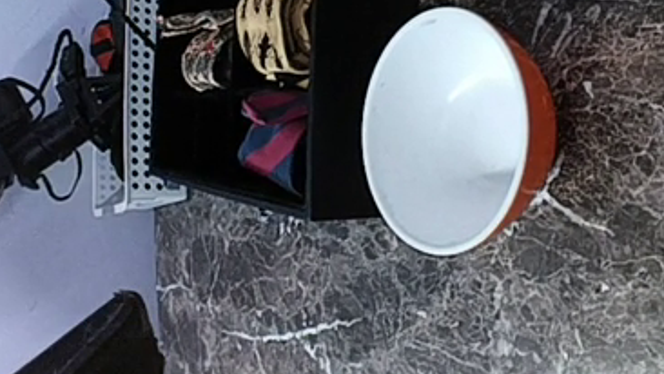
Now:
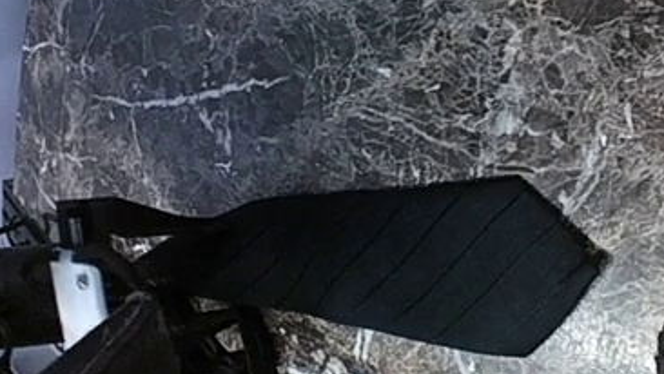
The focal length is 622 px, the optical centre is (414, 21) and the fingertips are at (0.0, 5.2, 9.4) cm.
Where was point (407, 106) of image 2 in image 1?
[440, 338]
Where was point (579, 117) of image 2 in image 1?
[547, 340]
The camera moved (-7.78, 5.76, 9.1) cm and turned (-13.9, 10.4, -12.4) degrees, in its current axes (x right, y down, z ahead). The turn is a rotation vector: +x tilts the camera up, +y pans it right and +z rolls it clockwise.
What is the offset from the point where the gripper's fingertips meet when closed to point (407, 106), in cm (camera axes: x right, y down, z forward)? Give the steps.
Same point in image 1: (440, 338)
Lens distortion: noticeable, but triangulation still works here
With the camera's turn undone = (440, 338) rotated by (13.9, -10.4, 12.4) degrees = (281, 157)
Parallax in x = 281 − 407 = -126 px
Pixels from centre = 281 − 414 = -133 px
Depth = (focal length × move right − pixels from centre × move ahead) ÷ parallax = (622 × (-7.78) − (-133) × 9.1) ÷ (-126) = (-4839.16 − (-1210.3)) ÷ (-126) = -3628.86 ÷ (-126) = 28.8 cm
Right of the camera = (x − centre x) × depth ÷ focal length = (407 − 414) × 28.8 ÷ 622 = -0.3 cm
Down from the camera = (y − centre y) × depth ÷ focal length = (106 − 21) × 28.8 ÷ 622 = 3.9 cm
From the fingertips = (right, down, depth) − fingertips = (-0.3, 3.9, 28.8) − (0.0, 5.2, 9.4) = (-0.3, -1.3, 19.4) cm
Between the fingers? no
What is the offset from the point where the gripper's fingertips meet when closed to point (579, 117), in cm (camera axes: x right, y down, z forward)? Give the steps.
Same point in image 1: (547, 340)
Lens distortion: noticeable, but triangulation still works here
With the camera's turn undone = (547, 340) rotated by (13.9, -10.4, 12.4) degrees = (377, 172)
Parallax in x = 377 − 579 = -202 px
Pixels from centre = 377 − 414 = -37 px
Depth = (focal length × move right − pixels from centre × move ahead) ÷ parallax = (622 × (-7.78) − (-37) × 9.1) ÷ (-202) = (-4839.16 − (-336.7)) ÷ (-202) = -4502.46 ÷ (-202) = 22.3 cm
Right of the camera ≈ 6.1 cm
Down from the camera ≈ 3.5 cm
From the fingertips = (right, down, depth) − fingertips = (6.1, 3.5, 22.3) − (0.0, 5.2, 9.4) = (6.1, -1.7, 12.9) cm
Between the fingers? no
